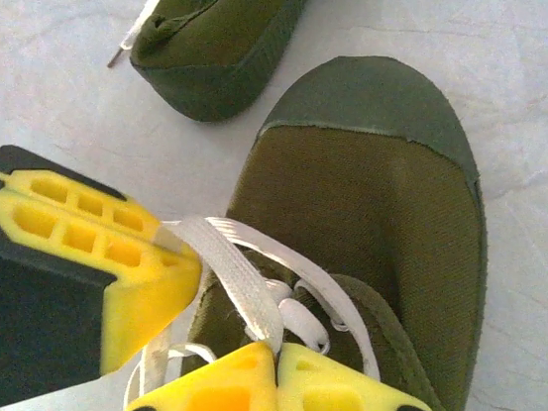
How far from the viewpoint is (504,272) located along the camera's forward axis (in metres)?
0.154

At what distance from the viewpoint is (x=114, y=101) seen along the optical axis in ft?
0.868

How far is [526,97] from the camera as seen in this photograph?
17.1cm

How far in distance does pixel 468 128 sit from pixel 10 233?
17.7 cm

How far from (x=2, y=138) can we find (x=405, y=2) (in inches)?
11.77

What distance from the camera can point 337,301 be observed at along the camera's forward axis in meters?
0.120

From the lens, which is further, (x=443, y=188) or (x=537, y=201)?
(x=537, y=201)

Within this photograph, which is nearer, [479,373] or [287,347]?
[287,347]

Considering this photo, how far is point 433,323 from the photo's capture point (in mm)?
121

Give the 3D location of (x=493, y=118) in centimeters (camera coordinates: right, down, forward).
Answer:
(9.7, -3.8, 17.3)

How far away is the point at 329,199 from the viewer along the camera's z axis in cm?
14.7

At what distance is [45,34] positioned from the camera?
318 millimetres

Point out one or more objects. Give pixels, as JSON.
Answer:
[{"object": "pale lace", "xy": [240, 277]}]

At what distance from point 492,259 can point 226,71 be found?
0.472 feet

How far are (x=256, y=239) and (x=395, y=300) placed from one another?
0.170ft

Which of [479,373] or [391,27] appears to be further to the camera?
[391,27]

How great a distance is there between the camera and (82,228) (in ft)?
0.353

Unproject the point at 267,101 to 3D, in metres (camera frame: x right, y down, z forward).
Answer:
(-0.004, -0.058, 0.219)
